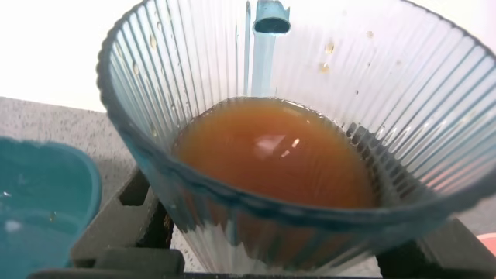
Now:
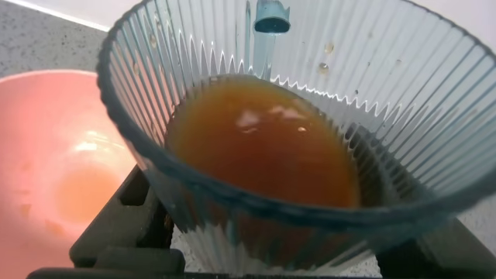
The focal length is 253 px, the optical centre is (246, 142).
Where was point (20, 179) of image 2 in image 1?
out of view
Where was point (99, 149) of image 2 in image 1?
out of view
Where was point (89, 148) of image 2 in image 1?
out of view
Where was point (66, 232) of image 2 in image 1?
out of view
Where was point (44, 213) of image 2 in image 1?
out of view
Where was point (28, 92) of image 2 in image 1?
hidden
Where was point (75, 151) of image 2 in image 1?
out of view
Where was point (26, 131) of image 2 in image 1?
out of view
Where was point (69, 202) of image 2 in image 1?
out of view
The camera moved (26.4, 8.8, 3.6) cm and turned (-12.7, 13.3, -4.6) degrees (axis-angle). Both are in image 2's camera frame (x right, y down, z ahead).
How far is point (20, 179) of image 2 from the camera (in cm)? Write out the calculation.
Match in image 1: out of view, so can't triangulate
Depth by eye ≈ 19.4 cm
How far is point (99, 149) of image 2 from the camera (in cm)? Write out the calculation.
Match in image 1: out of view, so can't triangulate
Depth by eye ≈ 22.4 cm
